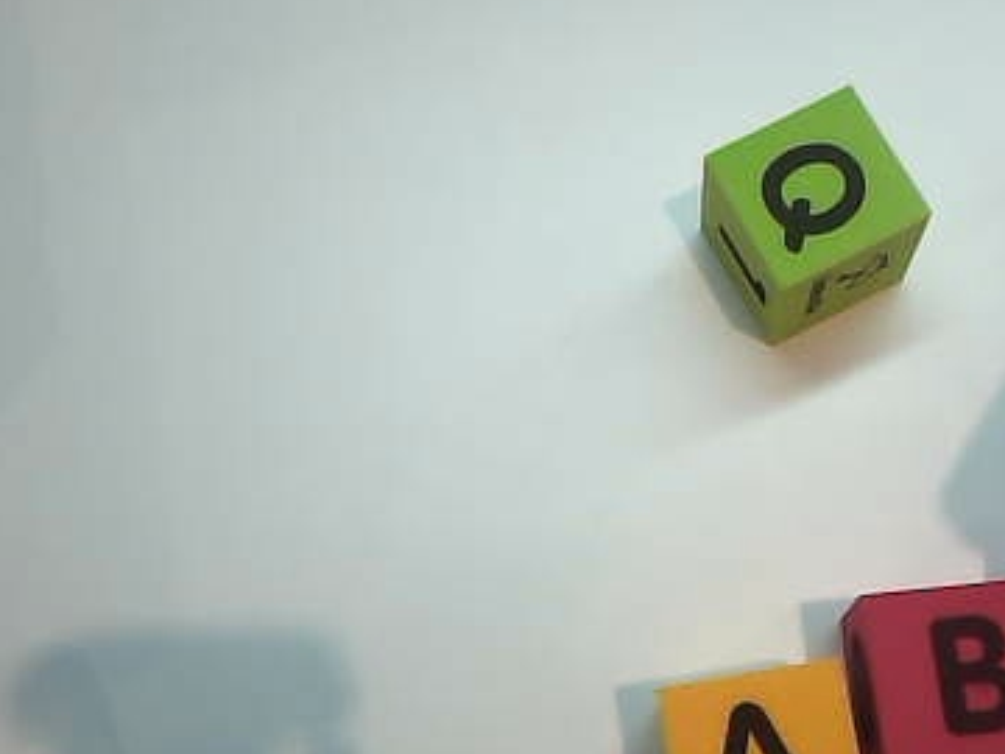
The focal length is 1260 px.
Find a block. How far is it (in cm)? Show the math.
Pixel: (816, 213)
Endpoints: (770, 126), (856, 299)
Span in pixels = √((856 - 770)² + (299 - 126)²) = 193 px
Physical span ≈ 6.2 cm
Depth = focal length × physical span / span in pixels = 1260 × 6.2 / 193 = 40.5 cm
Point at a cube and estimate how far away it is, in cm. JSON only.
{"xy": [961, 693], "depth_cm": 33.7}
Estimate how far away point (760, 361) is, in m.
0.42
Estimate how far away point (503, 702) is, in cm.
38.6
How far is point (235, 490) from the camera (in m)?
0.41
